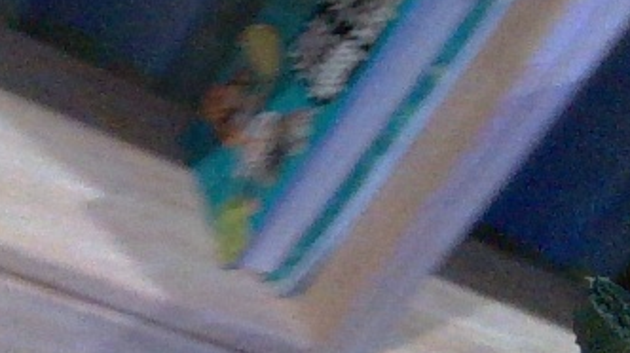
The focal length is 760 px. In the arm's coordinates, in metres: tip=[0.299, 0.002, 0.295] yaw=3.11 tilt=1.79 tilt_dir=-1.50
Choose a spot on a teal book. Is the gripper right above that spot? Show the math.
Teal book: at (346, 82)
Spot straight below the gripper: below the picture
Gap right in the picture ≈ 0.085 m
Gap up in the picture ≈ 0.327 m
Picture right, in the arm's axes = (cos(yaw), sin(yaw)) = (cos(3.11), sin(3.11)) = (-1.000, 0.032)
Picture up, in the arm's axes = (-sin(yaw), cos(yaw)) = (-0.032, -1.000)
Move = gap right × picture right + gap up × picture up = 0.085 × (-1.000, 0.032) + 0.327 × (-0.032, -1.000) = (-0.095, -0.324) m
New position = tip + move = (0.299, 0.002) + (-0.095, -0.324) = (0.204, -0.322) m
Length of the move = √((-0.095)² + (-0.324)²) = 0.338 m
Lined up (within 0.02 m)? 0.338 ≥ 0.02, so no
